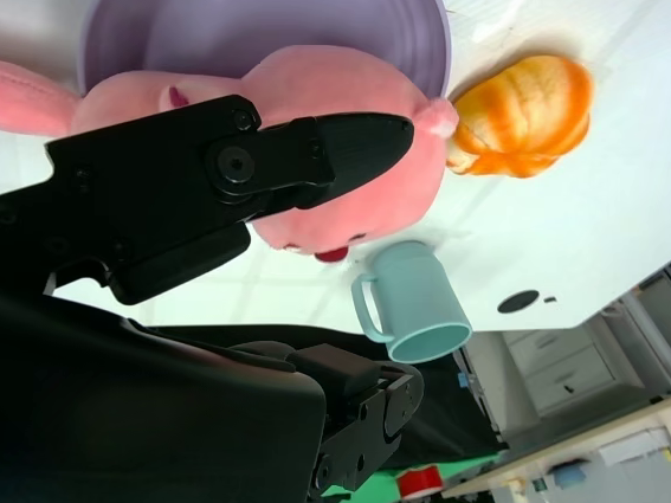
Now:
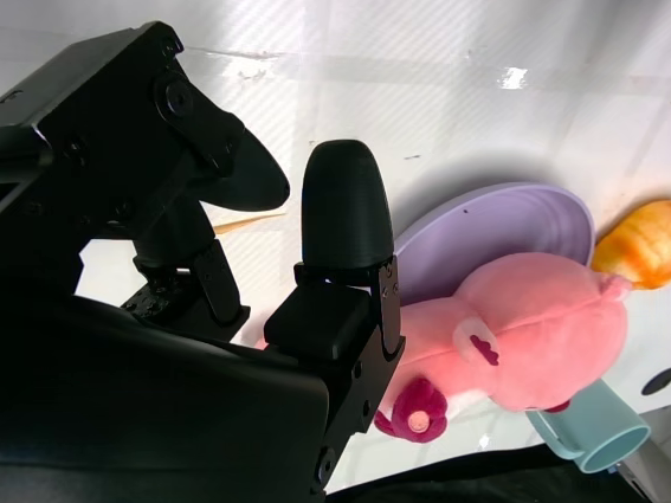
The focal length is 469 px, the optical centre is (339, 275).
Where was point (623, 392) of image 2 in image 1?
[478, 302]
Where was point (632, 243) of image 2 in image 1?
[502, 96]
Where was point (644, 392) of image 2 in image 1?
[500, 308]
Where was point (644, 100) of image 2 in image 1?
out of view
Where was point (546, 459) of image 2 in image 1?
hidden
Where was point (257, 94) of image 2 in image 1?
out of view
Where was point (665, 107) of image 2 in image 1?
out of view
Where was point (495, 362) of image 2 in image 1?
hidden
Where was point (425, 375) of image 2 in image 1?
hidden
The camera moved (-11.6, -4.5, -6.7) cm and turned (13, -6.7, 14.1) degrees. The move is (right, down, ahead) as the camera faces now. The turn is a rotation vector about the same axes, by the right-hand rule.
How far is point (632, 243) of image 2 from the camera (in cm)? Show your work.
In image 1: (502, 96)
Lens distortion: small
Without the rotation = (502, 96) rotated by (-13, 6.7, -14.1) degrees = (517, 165)
Parallax in x = 517 - 632 = -115 px
Pixels from centre = 517 - 339 = 178 px
Depth = (focal length * move right - pixels from centre * move ahead) / parallax = (469 * (-11.6) - 178 * (-6.7)) / (-115) = (-5440.4 - (-1192.6)) / (-115) = -4247.8 / (-115) = 36.9 cm
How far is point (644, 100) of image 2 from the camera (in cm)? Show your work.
In image 1: out of view, so can't triangulate
Estimated depth ≈ 31.4 cm
